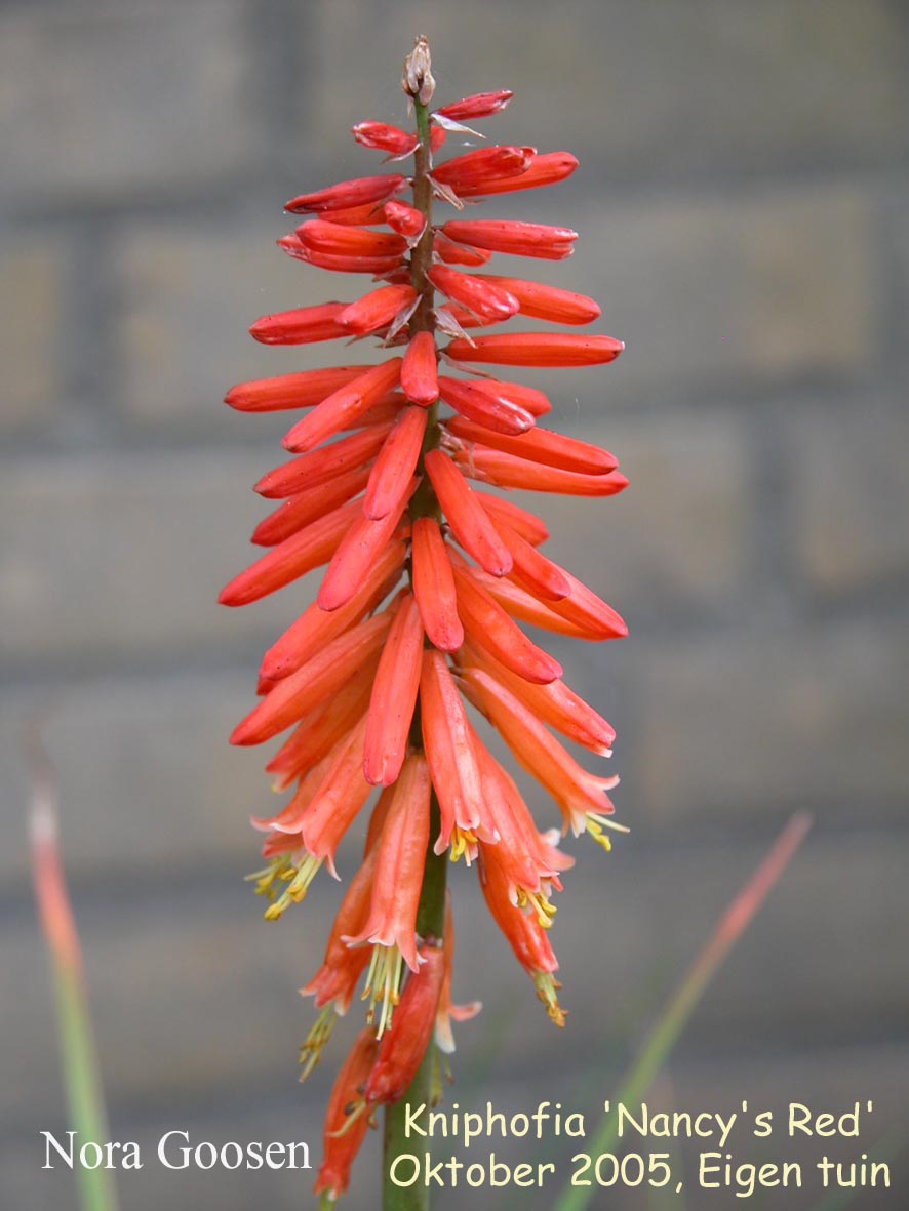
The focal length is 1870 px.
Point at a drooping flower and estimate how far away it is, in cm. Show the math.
Position in the image: (449, 615)
Edge pixels: (340, 1192), (425, 39)
Apparent size = √((425 − 340)² + (1192 − 39)²) = 1156 px
Actual size ≈ 17.0 cm
Distance from the camera = focal length × actual size / apparent size = 1870 × 17.0 / 1156 = 27.5 cm
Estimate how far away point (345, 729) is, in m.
0.291
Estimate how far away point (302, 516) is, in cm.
27.9
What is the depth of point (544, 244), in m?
0.267
